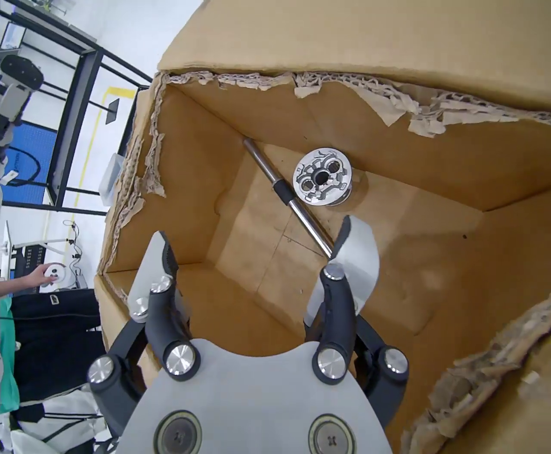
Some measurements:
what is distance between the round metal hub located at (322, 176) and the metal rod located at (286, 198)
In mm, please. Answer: 72 mm
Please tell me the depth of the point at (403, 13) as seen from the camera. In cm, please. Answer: 8 cm
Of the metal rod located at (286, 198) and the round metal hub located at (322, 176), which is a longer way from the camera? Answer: the metal rod
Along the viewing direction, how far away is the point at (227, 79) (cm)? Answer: 16 cm
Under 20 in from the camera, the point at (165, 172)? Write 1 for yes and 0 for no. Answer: 1
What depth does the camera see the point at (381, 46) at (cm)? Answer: 9 cm
